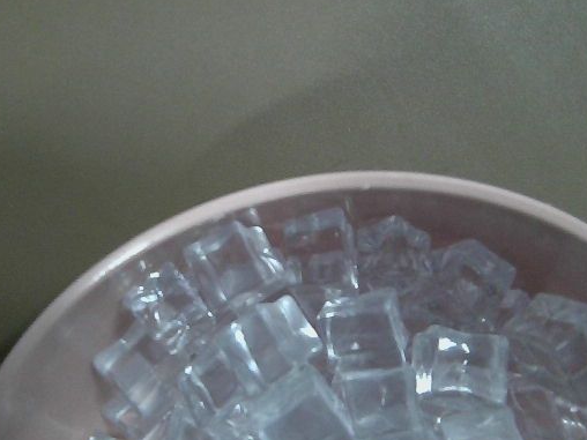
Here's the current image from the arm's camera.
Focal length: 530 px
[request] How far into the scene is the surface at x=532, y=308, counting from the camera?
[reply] 16.9 centimetres
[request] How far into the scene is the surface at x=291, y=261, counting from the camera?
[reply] 17.1 centimetres
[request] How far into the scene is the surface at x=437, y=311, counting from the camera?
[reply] 17.6 centimetres
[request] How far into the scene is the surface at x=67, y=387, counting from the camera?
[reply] 16.0 centimetres
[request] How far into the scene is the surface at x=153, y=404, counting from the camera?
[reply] 17.6 centimetres
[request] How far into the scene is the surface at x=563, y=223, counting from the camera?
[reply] 12.0 centimetres
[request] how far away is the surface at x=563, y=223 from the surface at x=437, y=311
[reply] 6.4 centimetres
